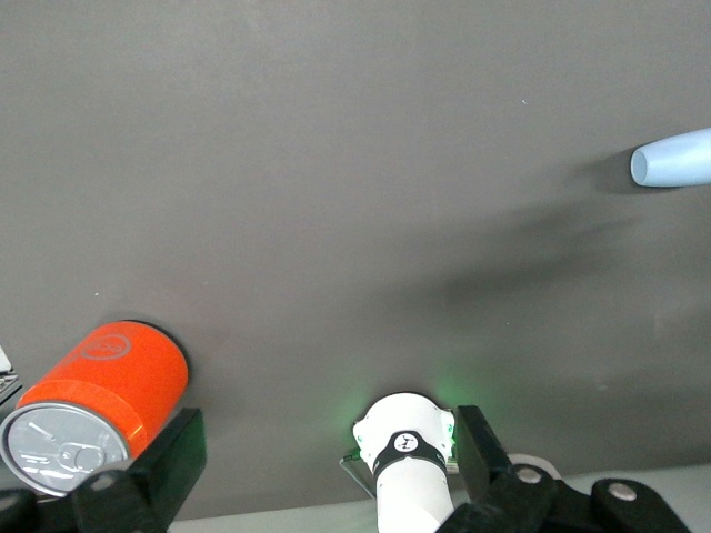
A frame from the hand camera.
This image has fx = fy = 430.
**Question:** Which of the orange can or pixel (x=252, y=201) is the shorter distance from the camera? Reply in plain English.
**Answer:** From the camera's viewpoint, the closer of the orange can and pixel (x=252, y=201) is the orange can.

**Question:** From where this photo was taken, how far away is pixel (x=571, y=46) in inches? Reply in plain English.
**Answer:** From the lens, pixel (x=571, y=46) is about 22.6 inches away.

